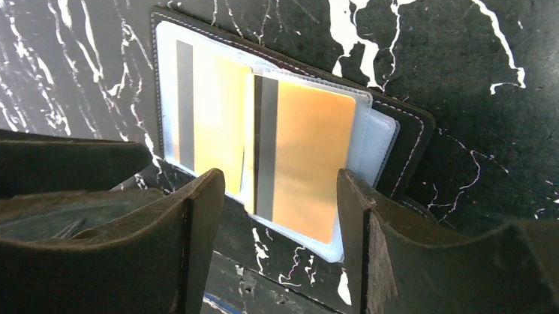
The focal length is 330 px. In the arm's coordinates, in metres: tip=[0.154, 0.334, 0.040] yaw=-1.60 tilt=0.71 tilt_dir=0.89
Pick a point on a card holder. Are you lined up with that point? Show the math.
Card holder: pixel (393, 126)
Spot straight below the gripper: (295, 162)
Offset right in the picture ≈ 0.042 m
Offset up in the picture ≈ 0.027 m
Picture right, in the arm's axes = (cos(yaw), sin(yaw)) = (cos(-1.60), sin(-1.60)) = (-0.029, -1.000)
Picture up, in the arm's axes = (-sin(yaw), cos(yaw)) = (1.000, -0.029)
Move = offset right * picture right + offset up * picture up = 0.042 * (-0.029, -1.000) + 0.027 * (1.000, -0.029) = (0.026, -0.043) m
New position = tip + move = (0.154, 0.334) + (0.026, -0.043) = (0.180, 0.291) m
Length of the move = sqrt(0.026^2 + (-0.043)^2) = 0.050 m
Lined up (within 0.02 m)? 0.050 >= 0.02, so no
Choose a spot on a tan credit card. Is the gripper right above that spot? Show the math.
Tan credit card: pixel (307, 119)
Spot straight below the gripper: (295, 162)
Offset right in the picture ≈ 0.006 m
Offset up in the picture ≈ 0.024 m
Picture right, in the arm's axes = (cos(yaw), sin(yaw)) = (cos(-1.60), sin(-1.60)) = (-0.029, -1.000)
Picture up, in the arm's axes = (-sin(yaw), cos(yaw)) = (1.000, -0.029)
Move = offset right * picture right + offset up * picture up = 0.006 * (-0.029, -1.000) + 0.024 * (1.000, -0.029) = (0.024, -0.007) m
New position = tip + move = (0.154, 0.334) + (0.024, -0.007) = (0.178, 0.327) m
Length of the move = sqrt(0.024^2 + (-0.007)^2) = 0.025 m
Lined up (within 0.02 m)? 0.025 >= 0.02, so no
